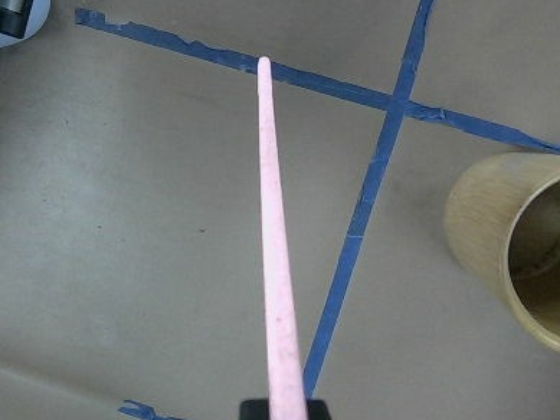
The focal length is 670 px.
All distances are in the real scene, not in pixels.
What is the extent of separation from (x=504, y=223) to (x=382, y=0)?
0.17 m

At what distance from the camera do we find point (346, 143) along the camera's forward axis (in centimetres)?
41.2

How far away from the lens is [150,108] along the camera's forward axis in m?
0.42

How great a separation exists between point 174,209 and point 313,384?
0.14m

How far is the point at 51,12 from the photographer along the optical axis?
41.3cm

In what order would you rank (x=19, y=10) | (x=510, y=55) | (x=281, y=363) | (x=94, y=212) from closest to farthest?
1. (x=281, y=363)
2. (x=19, y=10)
3. (x=510, y=55)
4. (x=94, y=212)

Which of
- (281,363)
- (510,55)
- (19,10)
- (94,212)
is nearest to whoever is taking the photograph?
(281,363)

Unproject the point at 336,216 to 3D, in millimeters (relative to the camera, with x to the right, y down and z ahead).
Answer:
(35, 4, 417)

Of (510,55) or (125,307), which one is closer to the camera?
(510,55)

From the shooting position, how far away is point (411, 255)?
418mm

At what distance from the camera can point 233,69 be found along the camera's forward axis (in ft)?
1.35

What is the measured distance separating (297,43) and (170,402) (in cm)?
24.6

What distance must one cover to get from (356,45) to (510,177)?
0.435 ft

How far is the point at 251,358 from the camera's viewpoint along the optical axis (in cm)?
43.2

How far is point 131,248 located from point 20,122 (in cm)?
10.9

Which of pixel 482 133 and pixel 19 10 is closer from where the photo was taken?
pixel 19 10

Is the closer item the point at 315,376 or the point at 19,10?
the point at 19,10

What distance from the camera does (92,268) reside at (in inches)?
16.99

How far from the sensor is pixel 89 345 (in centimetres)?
43.8

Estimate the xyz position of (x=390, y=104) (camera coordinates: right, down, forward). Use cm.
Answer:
(6.7, -6.4, 40.7)

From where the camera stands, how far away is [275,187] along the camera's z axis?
0.721 ft

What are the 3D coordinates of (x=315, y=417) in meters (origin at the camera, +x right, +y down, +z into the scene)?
(0.008, 0.046, 0.148)

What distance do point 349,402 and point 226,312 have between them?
3.80 inches
